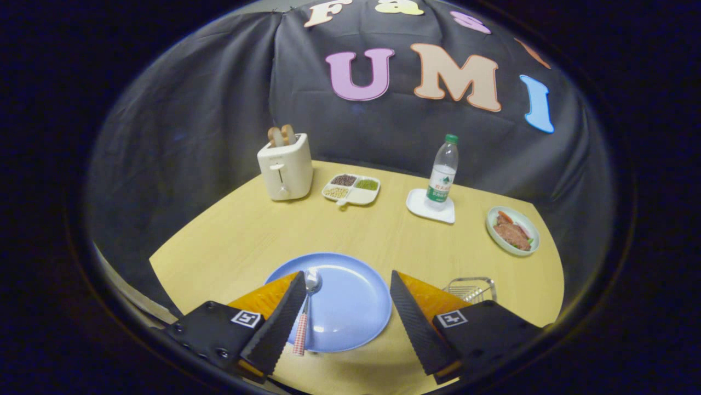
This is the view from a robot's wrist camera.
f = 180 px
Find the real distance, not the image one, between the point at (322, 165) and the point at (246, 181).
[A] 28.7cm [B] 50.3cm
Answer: [B]
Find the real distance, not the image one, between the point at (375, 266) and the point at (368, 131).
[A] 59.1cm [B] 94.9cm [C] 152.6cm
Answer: [A]
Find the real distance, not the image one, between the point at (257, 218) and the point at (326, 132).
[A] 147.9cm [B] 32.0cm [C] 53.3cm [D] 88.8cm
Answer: [C]
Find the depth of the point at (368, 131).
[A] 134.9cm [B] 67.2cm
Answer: [B]
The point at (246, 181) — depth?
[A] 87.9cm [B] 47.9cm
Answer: [A]
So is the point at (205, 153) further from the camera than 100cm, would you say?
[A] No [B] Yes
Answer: [A]
